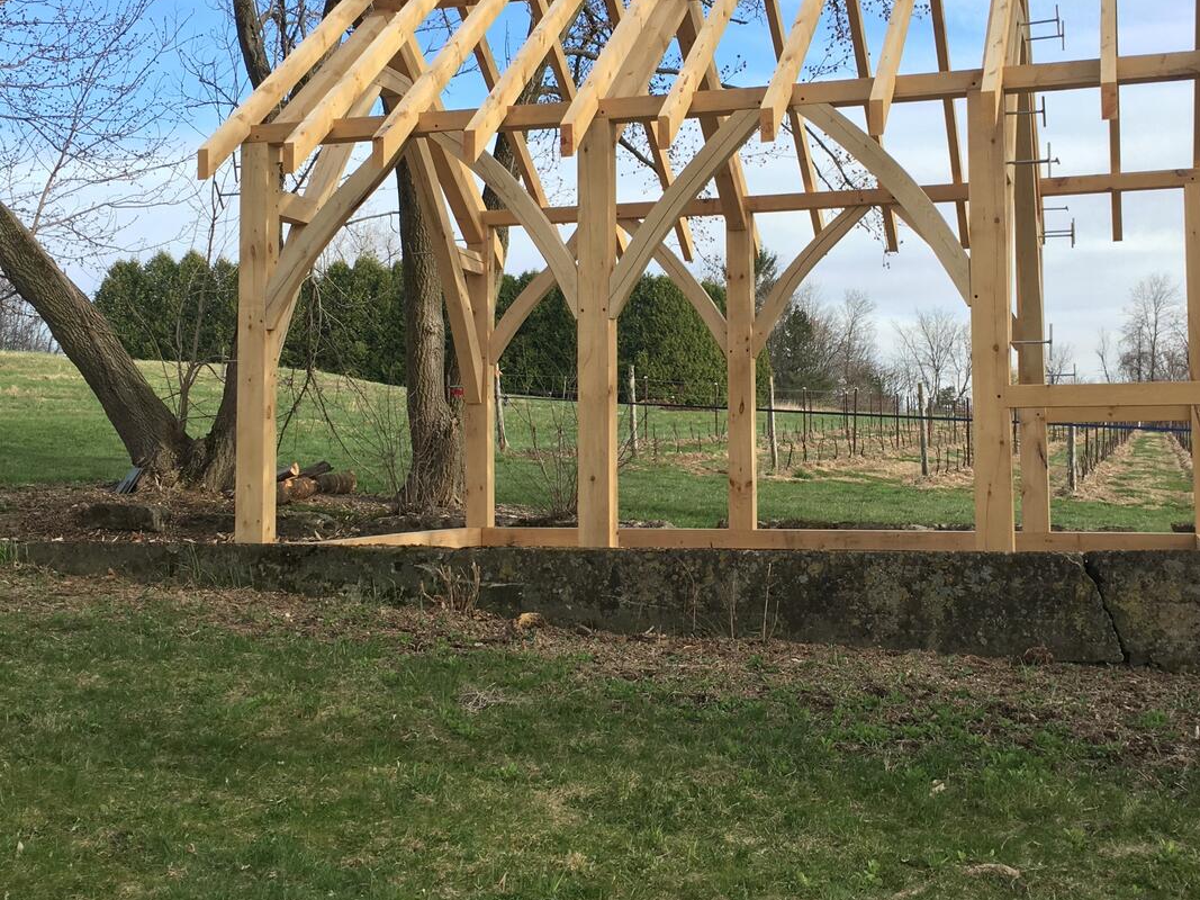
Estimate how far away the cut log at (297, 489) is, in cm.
1264.8
